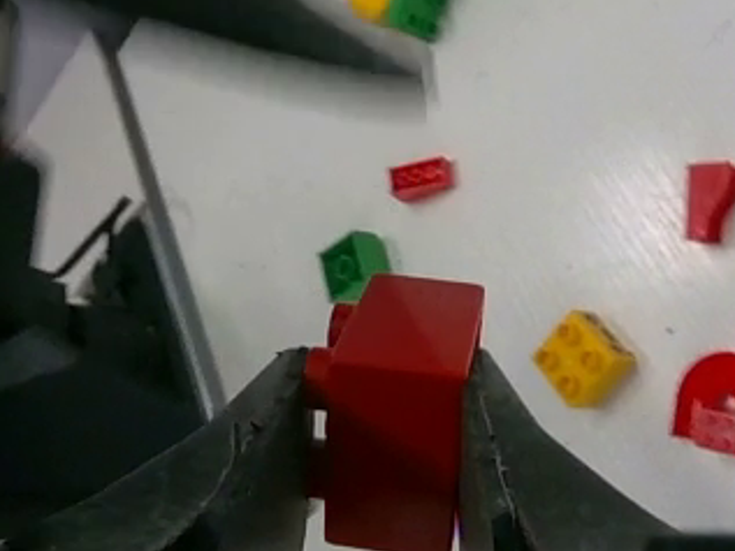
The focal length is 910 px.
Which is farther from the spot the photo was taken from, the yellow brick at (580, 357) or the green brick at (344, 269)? The green brick
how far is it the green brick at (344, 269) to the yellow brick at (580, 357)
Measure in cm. 16.0 centimeters
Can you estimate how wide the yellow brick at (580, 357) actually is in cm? 3.6 centimeters
